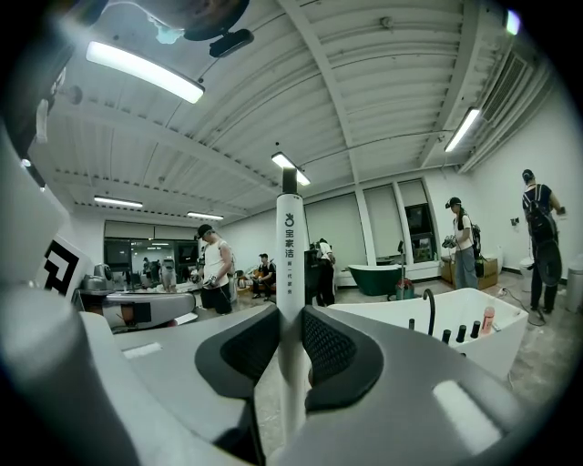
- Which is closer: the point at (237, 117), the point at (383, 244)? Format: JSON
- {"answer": "point at (237, 117)"}
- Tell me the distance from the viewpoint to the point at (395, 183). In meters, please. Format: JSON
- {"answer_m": 2.77}
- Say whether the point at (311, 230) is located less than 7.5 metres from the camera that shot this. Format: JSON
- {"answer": true}
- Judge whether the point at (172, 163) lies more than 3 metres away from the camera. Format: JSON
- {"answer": false}
